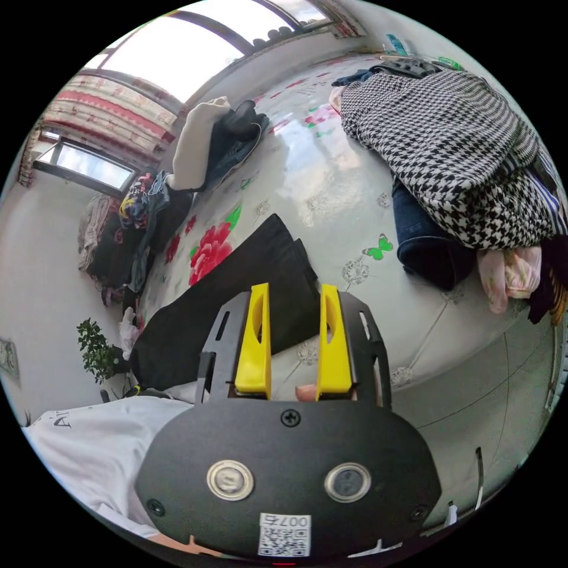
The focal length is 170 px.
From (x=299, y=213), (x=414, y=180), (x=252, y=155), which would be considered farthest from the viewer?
(x=252, y=155)

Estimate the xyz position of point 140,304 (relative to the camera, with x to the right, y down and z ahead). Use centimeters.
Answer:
(-83.8, 9.0, 74.0)

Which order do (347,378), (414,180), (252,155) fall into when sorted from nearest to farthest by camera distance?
(347,378) < (414,180) < (252,155)

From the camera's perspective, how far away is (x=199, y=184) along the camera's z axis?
0.420 meters

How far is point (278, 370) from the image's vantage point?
0.198 metres

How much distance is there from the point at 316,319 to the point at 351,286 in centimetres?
5.5

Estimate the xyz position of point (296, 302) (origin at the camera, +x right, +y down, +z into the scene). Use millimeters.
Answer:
(13, 17, 204)

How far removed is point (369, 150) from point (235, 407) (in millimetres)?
338

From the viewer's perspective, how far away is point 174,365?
35.0 centimetres

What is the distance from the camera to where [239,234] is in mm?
307

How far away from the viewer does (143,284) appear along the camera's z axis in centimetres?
72.6

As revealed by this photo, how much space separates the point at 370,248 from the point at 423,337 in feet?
0.362

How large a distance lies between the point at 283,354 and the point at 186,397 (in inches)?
12.96

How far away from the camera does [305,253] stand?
215 mm

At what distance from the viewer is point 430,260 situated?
0.110 meters

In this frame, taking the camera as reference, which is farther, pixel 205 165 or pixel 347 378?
pixel 205 165

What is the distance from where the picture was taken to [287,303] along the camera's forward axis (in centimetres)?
21.0

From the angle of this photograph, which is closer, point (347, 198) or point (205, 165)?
point (347, 198)

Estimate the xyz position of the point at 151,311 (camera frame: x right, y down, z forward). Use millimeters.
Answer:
(-572, 97, 571)

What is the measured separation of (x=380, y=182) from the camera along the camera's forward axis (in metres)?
0.177

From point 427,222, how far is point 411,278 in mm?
58

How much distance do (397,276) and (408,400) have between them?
0.131m

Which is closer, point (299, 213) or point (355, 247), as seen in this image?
point (355, 247)
